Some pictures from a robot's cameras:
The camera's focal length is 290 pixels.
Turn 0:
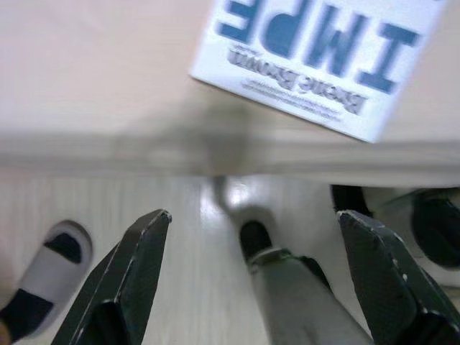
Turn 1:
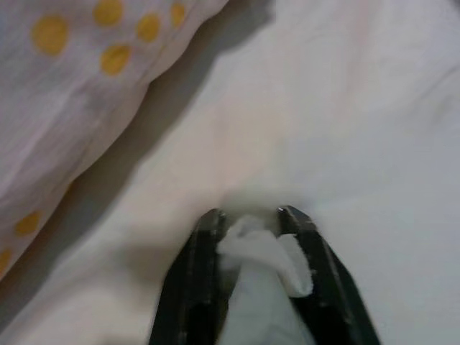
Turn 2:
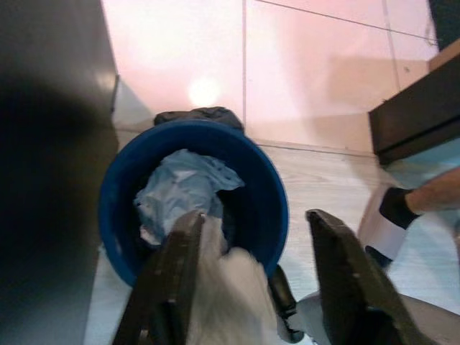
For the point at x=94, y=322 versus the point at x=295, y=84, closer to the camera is the point at x=94, y=322.
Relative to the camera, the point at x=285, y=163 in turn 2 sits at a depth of 31.6 inches.
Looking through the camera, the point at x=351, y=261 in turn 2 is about 3.0 inches away.
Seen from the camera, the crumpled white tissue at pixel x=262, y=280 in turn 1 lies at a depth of 2.9 inches.
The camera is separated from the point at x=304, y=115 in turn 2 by 34.4 inches.
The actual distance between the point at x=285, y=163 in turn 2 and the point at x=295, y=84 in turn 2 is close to 10.6 inches.
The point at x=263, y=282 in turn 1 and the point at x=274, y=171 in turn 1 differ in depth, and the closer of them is the point at x=263, y=282 in turn 1.
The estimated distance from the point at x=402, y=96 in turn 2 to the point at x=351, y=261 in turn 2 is 35.9 inches.
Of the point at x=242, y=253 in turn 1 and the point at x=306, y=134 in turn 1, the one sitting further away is the point at x=306, y=134 in turn 1.
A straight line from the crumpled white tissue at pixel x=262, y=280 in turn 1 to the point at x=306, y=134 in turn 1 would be 2.6 inches long.
